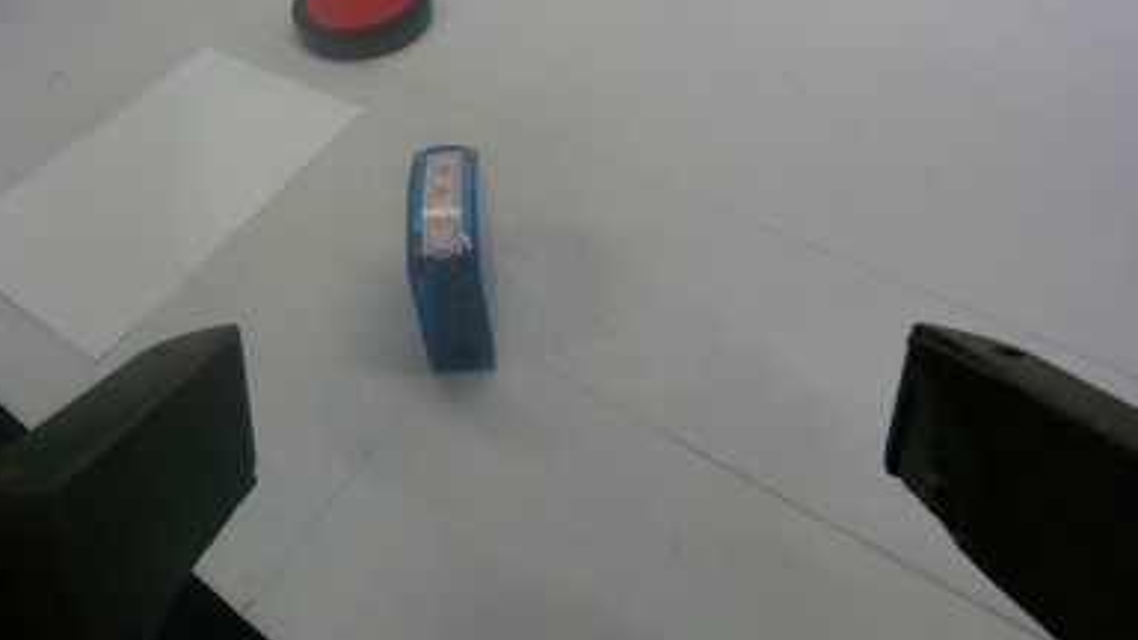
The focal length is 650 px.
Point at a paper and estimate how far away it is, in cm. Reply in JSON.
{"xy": [93, 241], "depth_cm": 25.5}
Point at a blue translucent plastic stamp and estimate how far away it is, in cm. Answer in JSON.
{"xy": [446, 250], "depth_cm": 16.9}
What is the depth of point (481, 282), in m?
0.175
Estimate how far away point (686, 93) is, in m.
0.280
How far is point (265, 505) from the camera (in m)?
0.192
